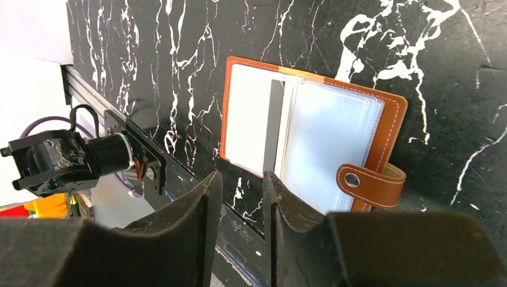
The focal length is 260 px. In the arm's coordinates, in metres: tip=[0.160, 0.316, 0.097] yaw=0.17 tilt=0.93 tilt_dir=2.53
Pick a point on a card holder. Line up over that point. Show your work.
Card holder: pixel (326, 153)
Spot straight below the gripper: (305, 150)
Offset right in the picture ≈ 0.019 m
Offset up in the picture ≈ 0.002 m
Picture right, in the arm's axes = (cos(yaw), sin(yaw)) = (cos(0.17), sin(0.17)) = (0.986, 0.169)
Picture up, in the arm's axes = (-sin(yaw), cos(yaw)) = (-0.169, 0.986)
Move = offset right * picture right + offset up * picture up = 0.019 * (0.986, 0.169) + 0.002 * (-0.169, 0.986) = (0.018, 0.005) m
Target = tip + move = (0.160, 0.316) + (0.018, 0.005) = (0.178, 0.321) m
Length of the move = sqrt(0.018^2 + 0.005^2) = 0.019 m
Lined up before moving (within 0.02 m)? 0.019 < 0.02, so yes
